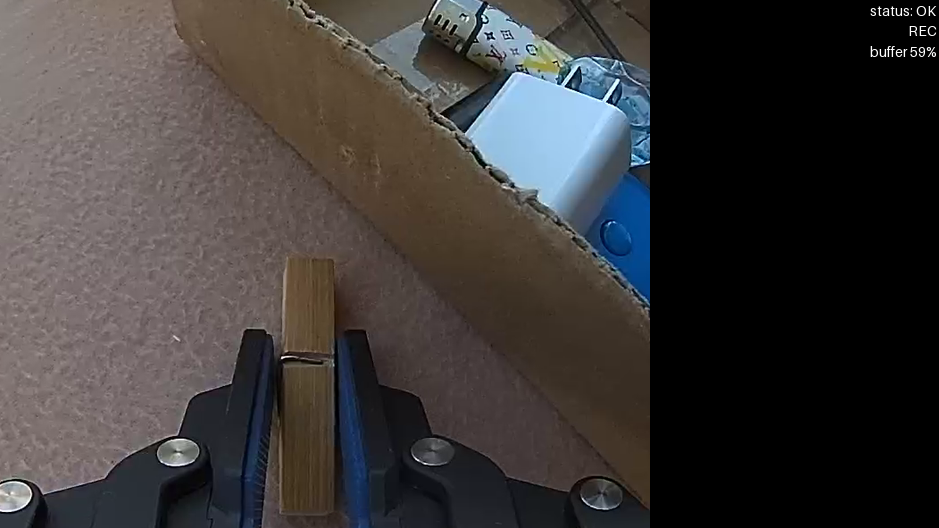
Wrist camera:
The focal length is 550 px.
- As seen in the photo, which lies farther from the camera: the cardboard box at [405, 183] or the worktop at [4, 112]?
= worktop
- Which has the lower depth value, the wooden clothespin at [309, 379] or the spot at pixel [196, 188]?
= wooden clothespin at [309, 379]
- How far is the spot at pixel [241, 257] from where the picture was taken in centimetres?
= 13.8
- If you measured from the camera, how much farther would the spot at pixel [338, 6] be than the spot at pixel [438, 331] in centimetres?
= 3.6
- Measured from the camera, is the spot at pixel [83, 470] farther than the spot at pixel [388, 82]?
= Yes.
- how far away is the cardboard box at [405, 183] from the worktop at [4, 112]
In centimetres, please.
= 13.2
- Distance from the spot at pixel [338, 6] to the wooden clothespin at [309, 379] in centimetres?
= 12.2
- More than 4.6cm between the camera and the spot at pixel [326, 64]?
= Yes.
